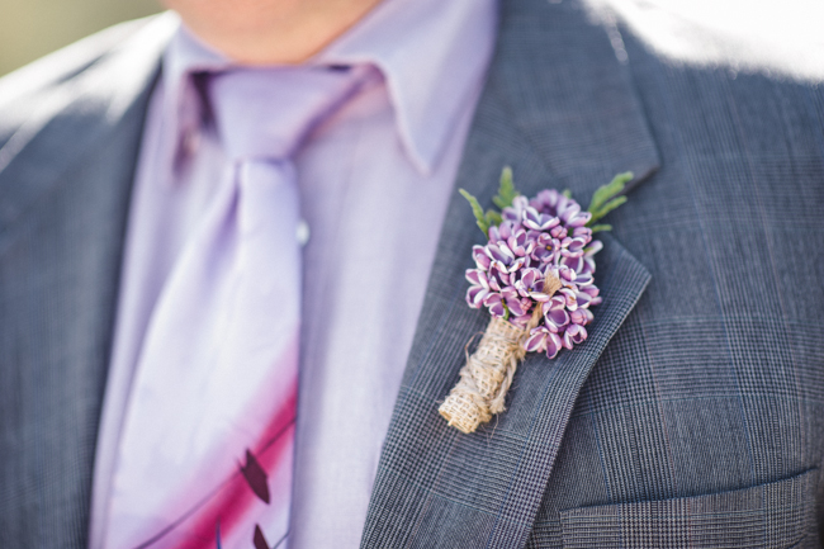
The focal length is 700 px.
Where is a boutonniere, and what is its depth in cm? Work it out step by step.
Pixel: (527, 289)
Edge pixels: (464, 431), (616, 175)
Span in pixels = √((616 - 464)² + (431 - 175)²) = 298 px
True span ≈ 10.5 cm
Depth = focal length × true span / span in pixels = 700 × 10.5 / 298 = 24.7 cm
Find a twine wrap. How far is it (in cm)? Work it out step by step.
Pixel: (491, 370)
Edge pixels: (454, 426), (552, 273)
Span in pixels = √((552 - 454)² + (426 - 273)²) = 182 px
True span ≈ 6.4 cm
Depth = focal length × true span / span in pixels = 700 × 6.4 / 182 = 24.6 cm
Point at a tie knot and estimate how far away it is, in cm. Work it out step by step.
Pixel: (275, 107)
Edge pixels: (216, 123), (359, 81)
Span in pixels = √((359 - 216)² + (123 - 81)²) = 149 px
True span ≈ 6.8 cm
Depth = focal length × true span / span in pixels = 700 × 6.8 / 149 = 31.9 cm
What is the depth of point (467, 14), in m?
0.324
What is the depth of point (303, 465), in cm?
27.6
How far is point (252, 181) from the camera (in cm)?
30.9
